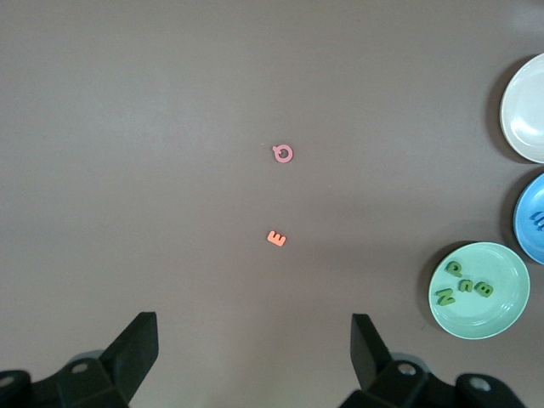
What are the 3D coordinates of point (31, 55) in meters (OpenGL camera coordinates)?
(-0.430, 0.268, -0.577)

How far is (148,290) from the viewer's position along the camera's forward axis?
2.124ft

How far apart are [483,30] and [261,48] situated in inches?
15.81

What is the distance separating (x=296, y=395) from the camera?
0.689 meters

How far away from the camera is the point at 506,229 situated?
64.5cm

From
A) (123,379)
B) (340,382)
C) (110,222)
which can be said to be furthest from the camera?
(340,382)

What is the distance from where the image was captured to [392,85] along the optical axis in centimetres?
60.0

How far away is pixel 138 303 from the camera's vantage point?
0.651 metres

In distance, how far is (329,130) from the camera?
0.609m

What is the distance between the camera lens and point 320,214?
24.90 inches

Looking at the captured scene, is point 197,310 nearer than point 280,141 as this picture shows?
No

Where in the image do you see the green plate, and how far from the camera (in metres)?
[497,319], 0.661 metres

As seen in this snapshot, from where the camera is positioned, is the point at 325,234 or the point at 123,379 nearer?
the point at 123,379

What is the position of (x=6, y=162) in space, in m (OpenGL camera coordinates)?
(-0.496, 0.083, -0.604)

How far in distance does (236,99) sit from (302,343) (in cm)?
49.7

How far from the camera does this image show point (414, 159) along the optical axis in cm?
62.1

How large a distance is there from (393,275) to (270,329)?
0.884 ft

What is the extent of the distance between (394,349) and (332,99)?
0.518m
